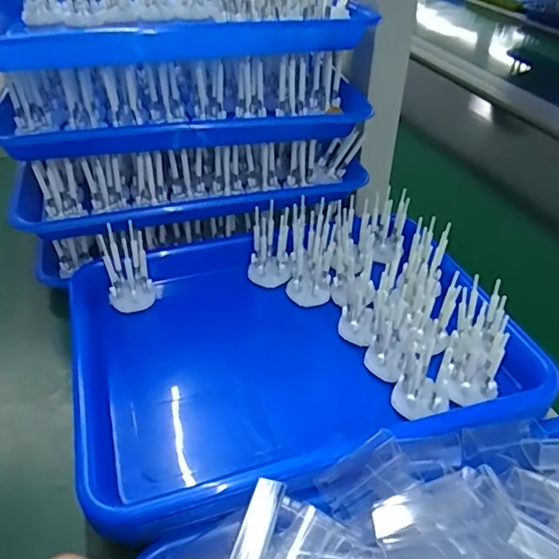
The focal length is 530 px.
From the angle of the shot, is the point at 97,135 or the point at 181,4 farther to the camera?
the point at 181,4

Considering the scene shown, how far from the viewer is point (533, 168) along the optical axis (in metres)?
1.973

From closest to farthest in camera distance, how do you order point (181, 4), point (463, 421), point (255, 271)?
point (463, 421) → point (255, 271) → point (181, 4)

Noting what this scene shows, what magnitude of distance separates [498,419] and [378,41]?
1.134 feet

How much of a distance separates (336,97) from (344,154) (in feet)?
0.180

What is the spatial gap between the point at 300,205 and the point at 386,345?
155 millimetres

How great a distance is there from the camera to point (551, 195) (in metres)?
1.972

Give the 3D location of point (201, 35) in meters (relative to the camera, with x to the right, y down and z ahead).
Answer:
(-0.061, -0.192, 0.414)

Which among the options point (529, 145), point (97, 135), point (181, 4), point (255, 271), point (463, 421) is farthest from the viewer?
point (529, 145)

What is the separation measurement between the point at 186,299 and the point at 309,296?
0.387 ft

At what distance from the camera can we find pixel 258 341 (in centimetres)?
49.7

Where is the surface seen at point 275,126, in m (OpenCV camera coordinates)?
(-0.004, -0.132, 0.455)

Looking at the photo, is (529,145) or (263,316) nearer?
(263,316)

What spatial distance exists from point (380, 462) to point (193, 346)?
229mm

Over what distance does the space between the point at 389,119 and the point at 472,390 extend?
294 mm

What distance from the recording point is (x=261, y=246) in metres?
0.470

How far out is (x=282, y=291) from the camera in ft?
1.587

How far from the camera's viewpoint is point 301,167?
0.517 meters

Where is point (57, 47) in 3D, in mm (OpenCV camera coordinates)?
(-160, -168, 381)

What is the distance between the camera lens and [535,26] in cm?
133.3

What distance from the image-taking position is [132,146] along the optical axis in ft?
1.442

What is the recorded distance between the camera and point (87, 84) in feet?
1.513

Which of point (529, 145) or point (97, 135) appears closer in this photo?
point (97, 135)
